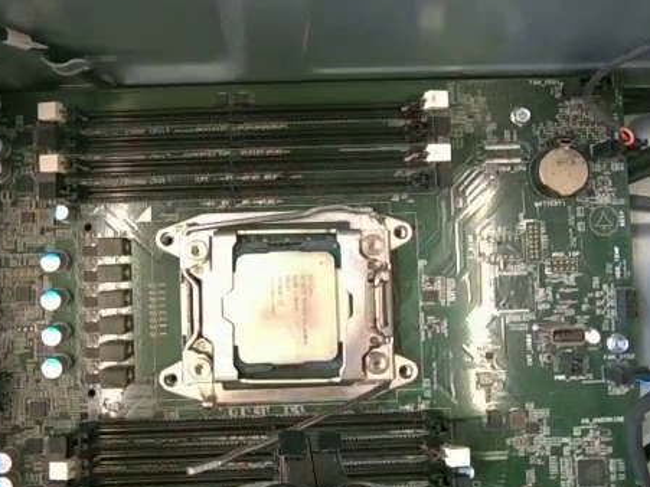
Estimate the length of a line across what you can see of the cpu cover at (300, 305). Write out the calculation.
True size ≈ 8.2 cm
Endpoints: (183, 309), (391, 302)
Size in pixels = √((391 - 183)² + (309 - 302)²) = 208 px
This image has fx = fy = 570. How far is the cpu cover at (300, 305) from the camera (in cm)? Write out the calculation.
Depth = focal length · true size / size in pixels = 570 · 8.2 / 208 = 22.5 cm
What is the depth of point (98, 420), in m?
0.227
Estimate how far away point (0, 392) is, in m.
0.227
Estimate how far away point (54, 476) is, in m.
0.208
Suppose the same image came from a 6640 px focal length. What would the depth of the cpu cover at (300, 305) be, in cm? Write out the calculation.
Depth = focal length · true size / size in pixels = 6640 · 8.2 / 208 = 261.8 cm
